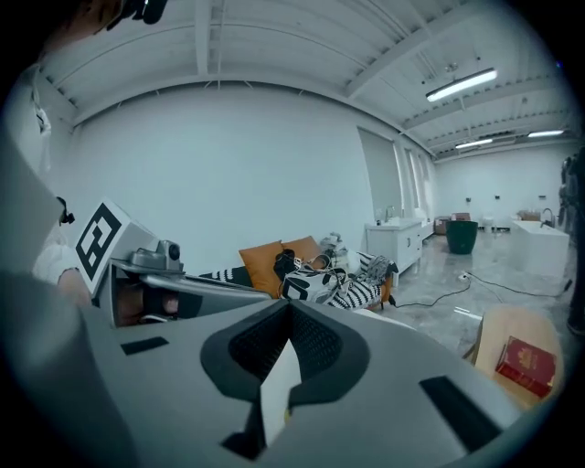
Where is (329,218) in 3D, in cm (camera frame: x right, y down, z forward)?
(44.3, -16.2, 158.7)

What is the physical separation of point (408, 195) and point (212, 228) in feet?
12.460

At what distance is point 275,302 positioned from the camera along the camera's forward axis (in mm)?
102

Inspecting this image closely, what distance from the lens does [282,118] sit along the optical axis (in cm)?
135.2

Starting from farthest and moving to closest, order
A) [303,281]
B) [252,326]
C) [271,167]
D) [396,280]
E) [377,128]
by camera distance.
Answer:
[377,128]
[396,280]
[271,167]
[303,281]
[252,326]

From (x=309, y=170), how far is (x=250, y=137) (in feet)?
2.372

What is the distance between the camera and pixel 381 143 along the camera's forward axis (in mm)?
2279

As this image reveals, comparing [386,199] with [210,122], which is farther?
[386,199]

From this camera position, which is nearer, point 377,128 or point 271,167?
point 271,167

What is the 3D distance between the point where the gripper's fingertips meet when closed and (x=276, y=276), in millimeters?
1037

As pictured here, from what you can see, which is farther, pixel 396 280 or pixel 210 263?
pixel 396 280

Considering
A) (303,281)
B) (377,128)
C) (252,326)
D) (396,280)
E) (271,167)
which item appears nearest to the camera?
(252,326)

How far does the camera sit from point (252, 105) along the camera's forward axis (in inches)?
47.77

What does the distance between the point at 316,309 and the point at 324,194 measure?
5.236 feet

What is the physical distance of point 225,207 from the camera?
1.171m

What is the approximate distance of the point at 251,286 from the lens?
3.797 ft

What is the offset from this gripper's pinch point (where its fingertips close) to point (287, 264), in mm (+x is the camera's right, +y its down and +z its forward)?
(-27, 202, 942)

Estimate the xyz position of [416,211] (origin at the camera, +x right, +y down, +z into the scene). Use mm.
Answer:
(3080, -499, 2717)

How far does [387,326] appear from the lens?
0.061 metres

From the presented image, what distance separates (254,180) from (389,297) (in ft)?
5.735

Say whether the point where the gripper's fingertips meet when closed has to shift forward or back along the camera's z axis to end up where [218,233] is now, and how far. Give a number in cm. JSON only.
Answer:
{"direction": "forward", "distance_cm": 105.2}

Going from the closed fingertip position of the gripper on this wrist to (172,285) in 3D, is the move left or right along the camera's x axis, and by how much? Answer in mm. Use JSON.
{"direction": "left", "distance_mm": 81}

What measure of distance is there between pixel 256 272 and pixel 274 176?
935 millimetres

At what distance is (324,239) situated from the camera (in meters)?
1.438

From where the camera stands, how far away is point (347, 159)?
171.8 centimetres

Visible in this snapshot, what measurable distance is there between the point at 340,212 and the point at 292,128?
3.833 ft

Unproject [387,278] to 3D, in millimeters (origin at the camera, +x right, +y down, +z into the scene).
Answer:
(825, 404, 1025)
